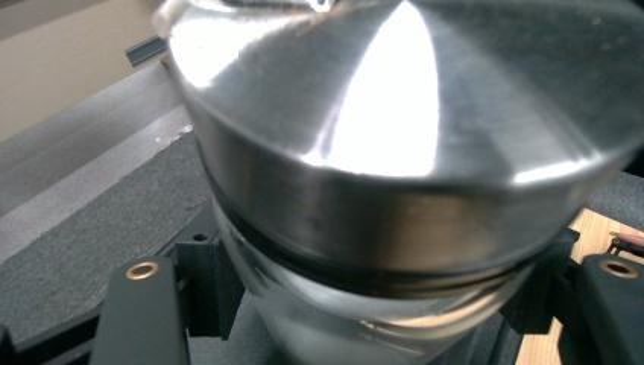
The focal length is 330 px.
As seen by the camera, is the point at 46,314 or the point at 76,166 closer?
the point at 46,314

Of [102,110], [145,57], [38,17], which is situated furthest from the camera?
[102,110]

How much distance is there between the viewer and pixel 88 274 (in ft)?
3.32

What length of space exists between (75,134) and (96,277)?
0.79m

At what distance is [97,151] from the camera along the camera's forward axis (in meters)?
1.39

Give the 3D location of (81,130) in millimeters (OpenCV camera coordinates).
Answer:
(-1084, -237, 1470)

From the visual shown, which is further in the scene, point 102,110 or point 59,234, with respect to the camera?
point 102,110

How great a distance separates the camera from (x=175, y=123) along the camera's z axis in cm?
151.8

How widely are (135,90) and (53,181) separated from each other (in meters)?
0.60

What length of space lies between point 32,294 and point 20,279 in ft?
0.27

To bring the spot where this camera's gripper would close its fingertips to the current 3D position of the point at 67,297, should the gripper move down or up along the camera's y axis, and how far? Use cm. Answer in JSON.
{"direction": "down", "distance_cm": 33.1}

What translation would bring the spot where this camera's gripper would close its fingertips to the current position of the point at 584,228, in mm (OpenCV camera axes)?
(368, 59, 358)

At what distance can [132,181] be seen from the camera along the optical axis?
4.095 feet

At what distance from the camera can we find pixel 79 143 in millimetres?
1419

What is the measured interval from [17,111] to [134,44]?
16.20 inches

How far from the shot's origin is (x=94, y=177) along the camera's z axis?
1318 mm

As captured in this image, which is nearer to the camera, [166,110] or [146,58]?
[146,58]

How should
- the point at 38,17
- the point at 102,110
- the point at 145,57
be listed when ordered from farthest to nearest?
the point at 102,110
the point at 145,57
the point at 38,17

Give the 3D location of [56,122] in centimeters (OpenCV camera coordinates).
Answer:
(-121.1, -27.6, 149.2)

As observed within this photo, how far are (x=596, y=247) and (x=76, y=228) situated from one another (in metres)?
1.39

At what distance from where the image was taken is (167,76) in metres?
1.74

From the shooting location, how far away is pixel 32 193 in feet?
4.11

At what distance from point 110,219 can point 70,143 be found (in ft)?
1.77

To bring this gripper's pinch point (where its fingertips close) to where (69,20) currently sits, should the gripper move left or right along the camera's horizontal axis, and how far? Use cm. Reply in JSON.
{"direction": "left", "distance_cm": 76.6}

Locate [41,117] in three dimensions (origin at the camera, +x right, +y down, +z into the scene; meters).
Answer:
(-0.888, -0.206, 1.035)

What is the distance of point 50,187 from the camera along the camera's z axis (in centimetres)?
128.6

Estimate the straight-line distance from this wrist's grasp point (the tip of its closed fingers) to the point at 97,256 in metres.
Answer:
1.21
